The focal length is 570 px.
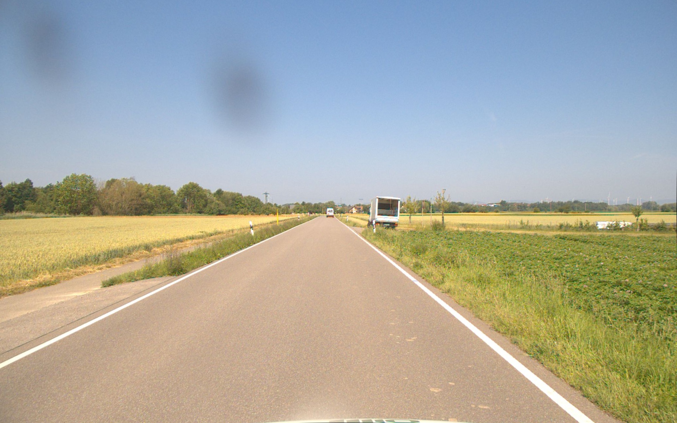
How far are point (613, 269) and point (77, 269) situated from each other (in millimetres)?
17004

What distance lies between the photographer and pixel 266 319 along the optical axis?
8026 mm

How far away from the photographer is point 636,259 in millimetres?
19482

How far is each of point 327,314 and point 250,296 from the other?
2.42 meters

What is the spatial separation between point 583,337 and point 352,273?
789 centimetres

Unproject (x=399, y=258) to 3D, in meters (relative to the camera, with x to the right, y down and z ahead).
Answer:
(1.75, 1.50, 17.92)

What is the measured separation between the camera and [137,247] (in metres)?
27.7

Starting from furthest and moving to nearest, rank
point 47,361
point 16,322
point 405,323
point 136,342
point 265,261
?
point 265,261, point 16,322, point 405,323, point 136,342, point 47,361

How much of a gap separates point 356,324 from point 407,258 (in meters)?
9.35

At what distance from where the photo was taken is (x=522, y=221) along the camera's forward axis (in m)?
67.8

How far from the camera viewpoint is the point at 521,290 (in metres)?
9.34

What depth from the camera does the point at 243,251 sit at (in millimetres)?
22697

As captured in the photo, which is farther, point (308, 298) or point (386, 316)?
point (308, 298)

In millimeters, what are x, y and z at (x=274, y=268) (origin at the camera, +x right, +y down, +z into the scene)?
(-1849, 1526, 15043)

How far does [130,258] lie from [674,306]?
20518 mm

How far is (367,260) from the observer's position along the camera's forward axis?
17485 mm

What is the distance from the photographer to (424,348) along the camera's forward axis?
20.9 feet

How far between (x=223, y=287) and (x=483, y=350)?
258 inches

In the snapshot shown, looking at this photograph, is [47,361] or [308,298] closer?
[47,361]

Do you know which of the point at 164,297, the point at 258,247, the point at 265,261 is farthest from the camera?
the point at 258,247

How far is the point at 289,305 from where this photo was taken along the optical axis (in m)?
9.08

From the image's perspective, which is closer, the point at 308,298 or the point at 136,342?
the point at 136,342

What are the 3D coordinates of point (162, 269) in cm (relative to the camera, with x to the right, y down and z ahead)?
(-462, 148, 1446)
